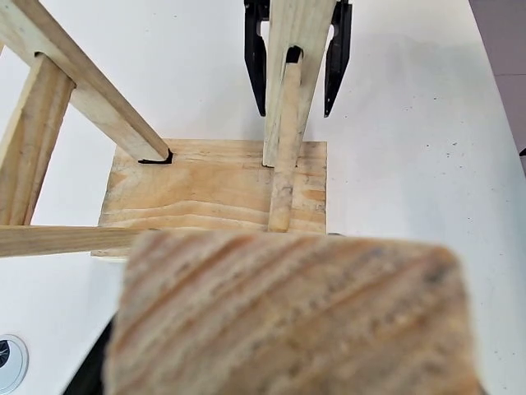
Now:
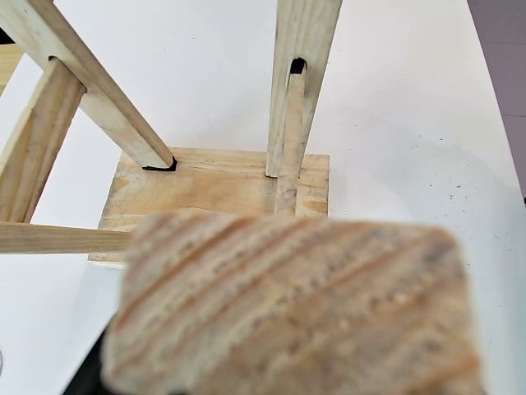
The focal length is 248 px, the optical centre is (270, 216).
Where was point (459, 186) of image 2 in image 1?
[455, 143]
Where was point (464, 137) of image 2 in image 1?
[457, 94]
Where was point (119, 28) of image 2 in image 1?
[98, 16]
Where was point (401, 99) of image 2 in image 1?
[392, 62]
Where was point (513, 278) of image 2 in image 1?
[513, 227]
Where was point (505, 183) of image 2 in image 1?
[500, 136]
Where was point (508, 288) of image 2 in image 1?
[509, 237]
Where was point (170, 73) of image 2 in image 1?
[156, 58]
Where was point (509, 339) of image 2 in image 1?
[513, 284]
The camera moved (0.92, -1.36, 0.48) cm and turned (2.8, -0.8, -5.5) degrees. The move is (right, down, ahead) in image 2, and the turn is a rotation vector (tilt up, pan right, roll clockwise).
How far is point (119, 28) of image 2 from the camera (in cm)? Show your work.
In image 1: (98, 16)
Lens distortion: small
With the camera's turn undone = (98, 16) rotated by (-2.8, 0.8, 5.5) degrees = (128, 22)
Disparity in x = 128 - 119 = 9 px, too small to triangulate
Estimated depth ≈ 38.3 cm
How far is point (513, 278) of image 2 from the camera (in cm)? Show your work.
In image 1: (513, 227)
Lens distortion: small
With the camera's turn undone = (513, 227) rotated by (-2.8, 0.8, 5.5) degrees = (518, 263)
Disparity in y = 263 - 278 = -15 px
Pixels from centre = 263 - 216 = 47 px
Depth = (focal length * move down - pixels from centre * move ahead) / disparity = (248 * (-1.36) - 47 * 0.48) / (-15) = (-337.28 - 22.56) / (-15) = -359.84 / (-15) = 24.0 cm
